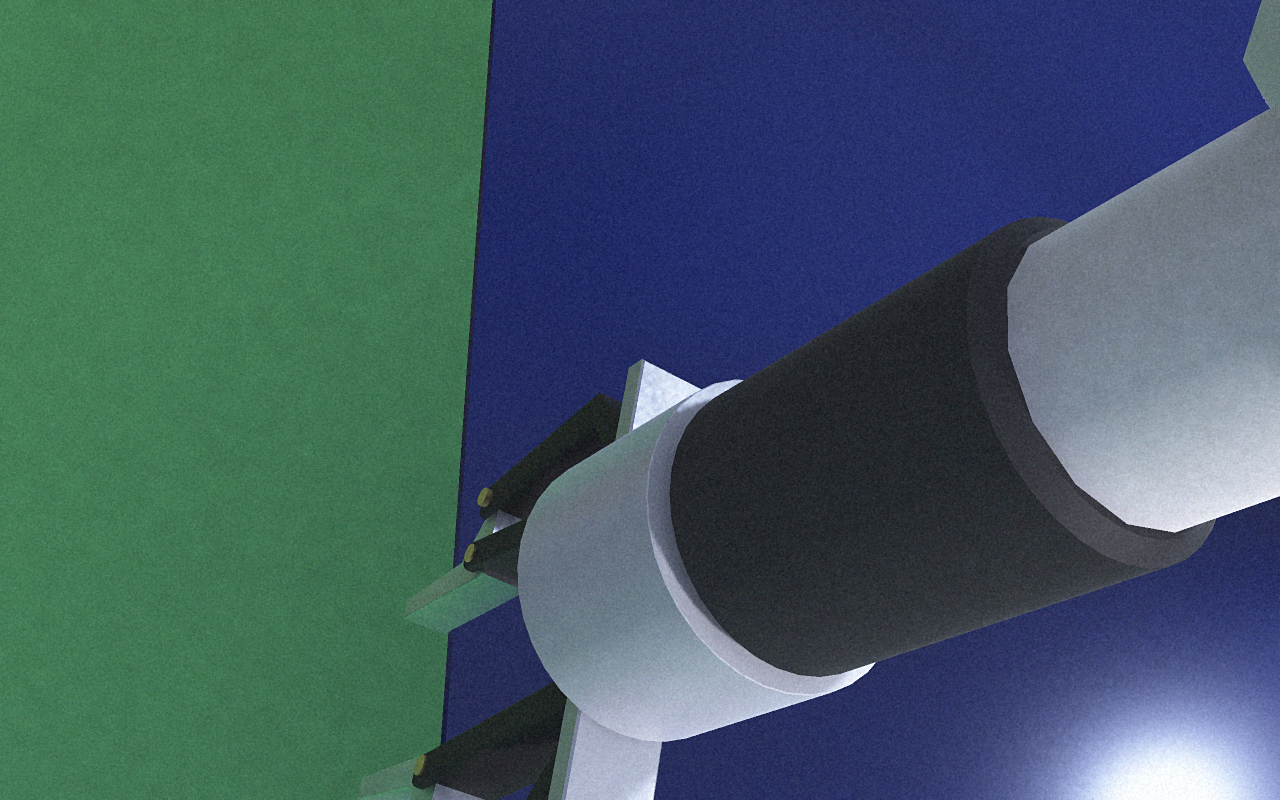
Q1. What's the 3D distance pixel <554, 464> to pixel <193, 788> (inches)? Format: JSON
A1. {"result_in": 35.7}

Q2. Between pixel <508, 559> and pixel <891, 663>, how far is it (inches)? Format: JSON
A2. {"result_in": 10.0}

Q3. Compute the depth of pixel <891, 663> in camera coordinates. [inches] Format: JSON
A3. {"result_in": 21.7}

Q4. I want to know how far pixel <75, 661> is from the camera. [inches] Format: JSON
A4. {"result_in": 46.6}

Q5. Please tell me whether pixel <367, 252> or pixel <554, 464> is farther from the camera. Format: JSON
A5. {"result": "pixel <367, 252>"}

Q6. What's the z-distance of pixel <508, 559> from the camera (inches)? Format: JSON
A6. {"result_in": 13.3}

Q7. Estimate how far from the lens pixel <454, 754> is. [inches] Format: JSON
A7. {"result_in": 12.2}

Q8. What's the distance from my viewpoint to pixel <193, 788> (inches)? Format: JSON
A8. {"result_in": 44.8}

